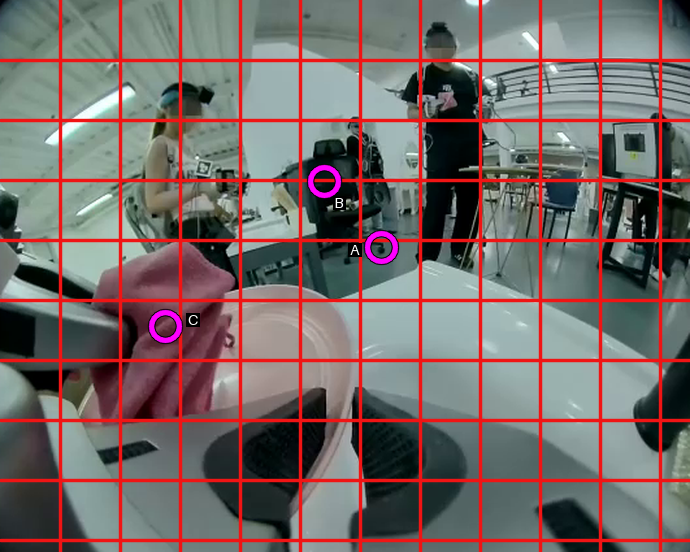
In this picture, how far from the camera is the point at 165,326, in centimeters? 8.5 cm.
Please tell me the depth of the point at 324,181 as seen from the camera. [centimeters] 196.1 cm.
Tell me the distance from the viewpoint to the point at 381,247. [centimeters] 192.6 cm.
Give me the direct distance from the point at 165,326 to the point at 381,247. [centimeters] 192.3 cm.
